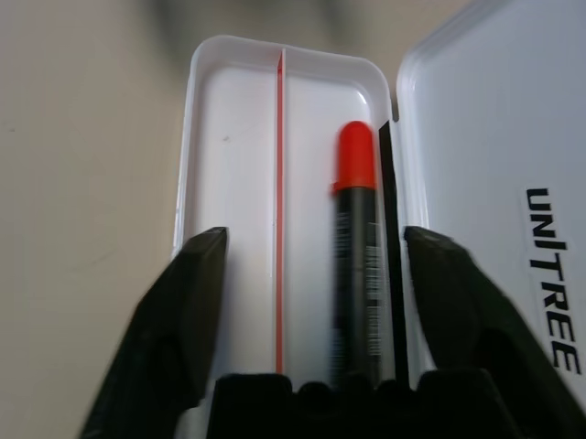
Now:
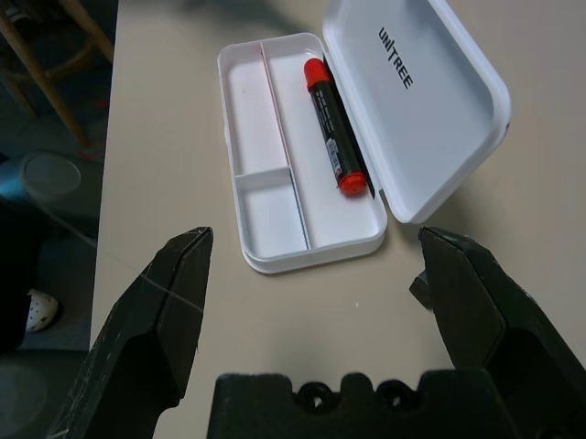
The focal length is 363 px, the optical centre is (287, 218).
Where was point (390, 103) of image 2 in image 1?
hidden
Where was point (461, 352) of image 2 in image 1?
on the gripper
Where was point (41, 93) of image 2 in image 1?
out of view
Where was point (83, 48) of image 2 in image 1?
out of view
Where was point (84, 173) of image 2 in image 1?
out of view
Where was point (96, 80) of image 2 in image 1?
out of view
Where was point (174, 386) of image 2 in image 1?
on the gripper
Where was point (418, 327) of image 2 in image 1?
out of view
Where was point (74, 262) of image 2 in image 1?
out of view
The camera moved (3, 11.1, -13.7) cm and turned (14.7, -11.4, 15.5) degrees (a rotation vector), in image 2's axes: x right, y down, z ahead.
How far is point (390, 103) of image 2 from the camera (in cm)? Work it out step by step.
Match in image 1: hidden, so can't triangulate
Depth ≈ 21.9 cm
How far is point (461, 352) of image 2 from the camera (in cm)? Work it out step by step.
Match in image 1: it moves with the camera, so can't triangulate
Depth ≈ 9.2 cm
